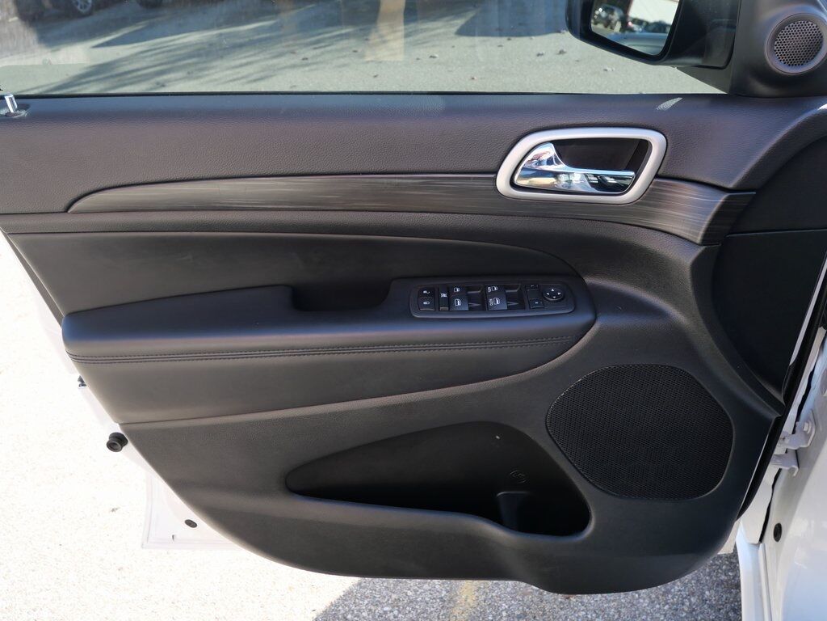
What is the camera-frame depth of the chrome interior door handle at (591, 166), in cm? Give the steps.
Opposite edges: (504, 160), (659, 168)
Physical size parallel to the image plane ≈ 16.3 cm
Apparent size = √((659 - 504)² + (168 - 160)²) = 155 px
Focal length ≈ 570 px
Depth = focal length · physical size / apparent size = 570 · 16.3 / 155 = 59.9 cm
